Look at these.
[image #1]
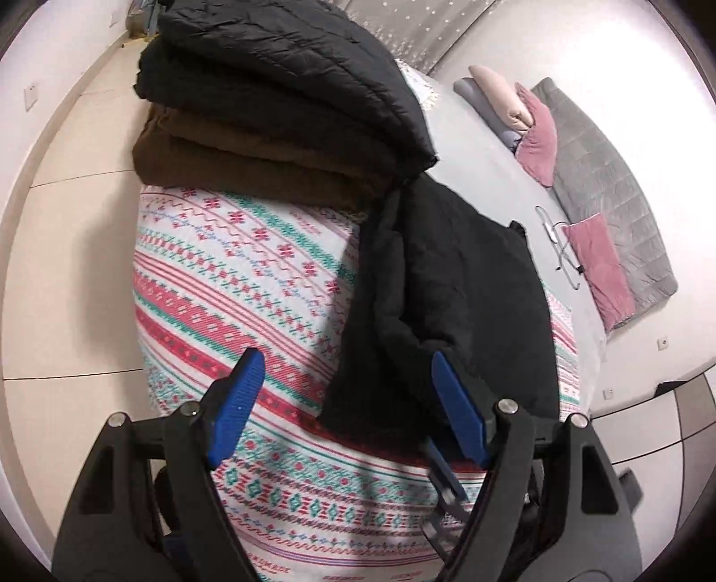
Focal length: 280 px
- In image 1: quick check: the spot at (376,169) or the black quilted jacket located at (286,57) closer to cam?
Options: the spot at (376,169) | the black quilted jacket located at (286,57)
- the black quilted jacket located at (286,57)
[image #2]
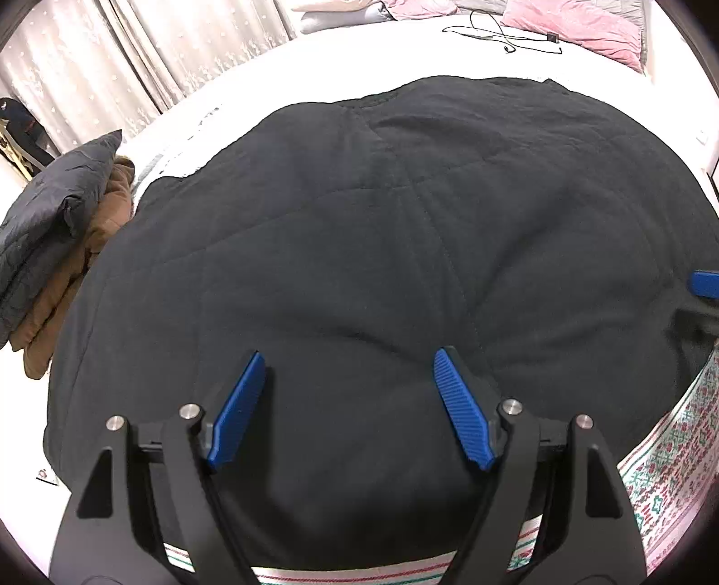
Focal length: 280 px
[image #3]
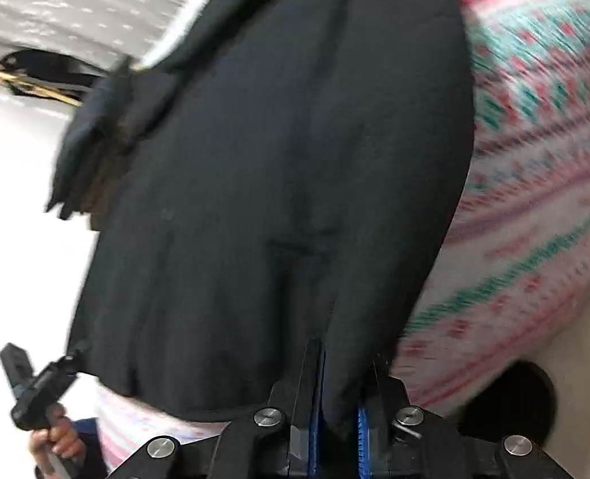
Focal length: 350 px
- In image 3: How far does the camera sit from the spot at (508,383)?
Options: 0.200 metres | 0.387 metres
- 0.387 metres
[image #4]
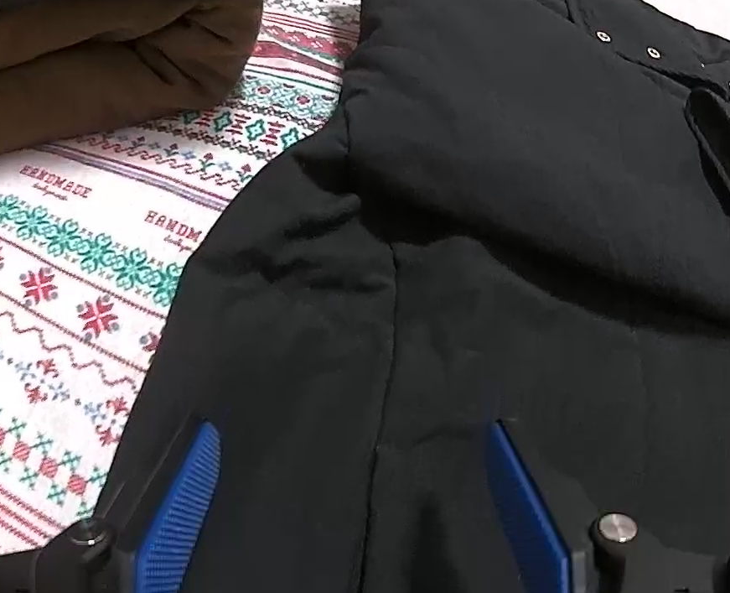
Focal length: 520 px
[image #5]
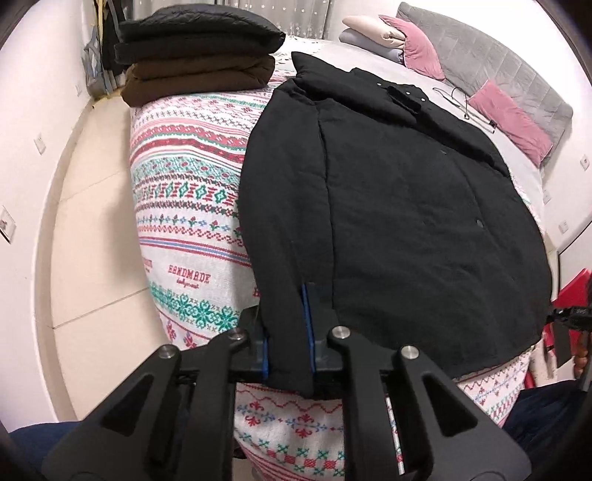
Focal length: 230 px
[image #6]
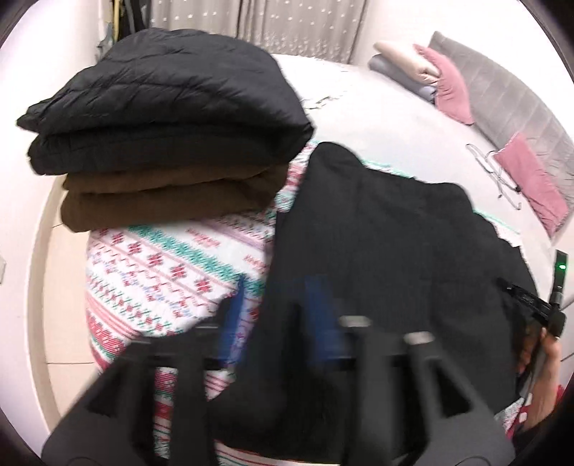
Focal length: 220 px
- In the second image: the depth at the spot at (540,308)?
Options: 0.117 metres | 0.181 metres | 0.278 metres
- 0.117 metres
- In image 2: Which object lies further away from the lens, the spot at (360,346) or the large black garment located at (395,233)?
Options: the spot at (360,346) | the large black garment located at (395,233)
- the large black garment located at (395,233)
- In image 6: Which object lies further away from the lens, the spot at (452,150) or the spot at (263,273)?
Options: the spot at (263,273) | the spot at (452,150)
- the spot at (452,150)
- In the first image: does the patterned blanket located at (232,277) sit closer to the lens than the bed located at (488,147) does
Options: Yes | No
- Yes
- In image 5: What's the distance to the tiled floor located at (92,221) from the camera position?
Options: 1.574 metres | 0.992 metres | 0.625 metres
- 0.625 metres
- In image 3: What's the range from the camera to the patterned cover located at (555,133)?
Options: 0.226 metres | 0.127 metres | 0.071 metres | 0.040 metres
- 0.127 metres
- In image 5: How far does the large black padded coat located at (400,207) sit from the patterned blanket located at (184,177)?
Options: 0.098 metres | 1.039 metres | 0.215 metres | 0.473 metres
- 0.215 metres
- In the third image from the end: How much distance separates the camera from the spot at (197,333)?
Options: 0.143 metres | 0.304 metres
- 0.143 metres
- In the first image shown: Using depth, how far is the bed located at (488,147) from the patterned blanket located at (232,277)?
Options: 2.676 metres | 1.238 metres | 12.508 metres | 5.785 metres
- 1.238 metres
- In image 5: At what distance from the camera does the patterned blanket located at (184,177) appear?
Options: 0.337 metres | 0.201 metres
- 0.201 metres
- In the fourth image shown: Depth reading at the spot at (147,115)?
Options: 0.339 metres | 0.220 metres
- 0.220 metres
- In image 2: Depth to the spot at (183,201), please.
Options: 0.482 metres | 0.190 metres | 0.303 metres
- 0.190 metres
